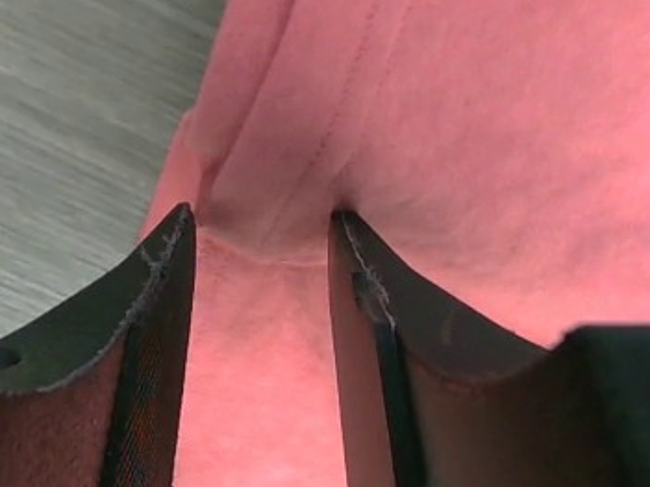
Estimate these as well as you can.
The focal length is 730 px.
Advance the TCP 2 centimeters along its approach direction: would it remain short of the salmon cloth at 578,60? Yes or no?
yes

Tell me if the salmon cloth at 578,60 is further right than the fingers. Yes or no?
yes

